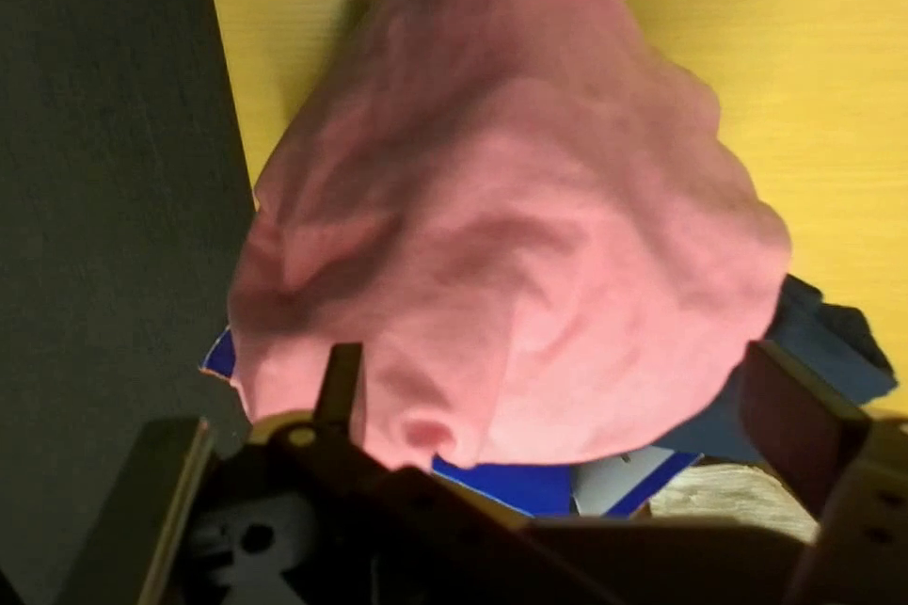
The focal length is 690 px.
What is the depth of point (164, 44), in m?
1.225
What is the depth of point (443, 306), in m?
0.218
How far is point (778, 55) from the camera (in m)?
0.470
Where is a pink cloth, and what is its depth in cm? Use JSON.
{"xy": [515, 230], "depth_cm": 22.1}
